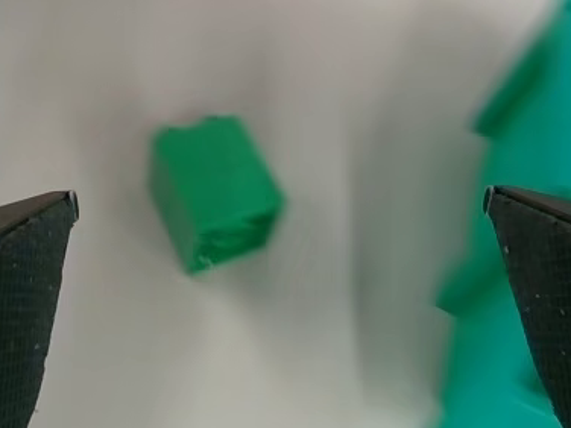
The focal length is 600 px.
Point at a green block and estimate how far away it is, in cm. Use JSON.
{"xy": [216, 195], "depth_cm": 19.2}
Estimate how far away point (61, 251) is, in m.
0.095
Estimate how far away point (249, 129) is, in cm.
24.3
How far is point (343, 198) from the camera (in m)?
0.234
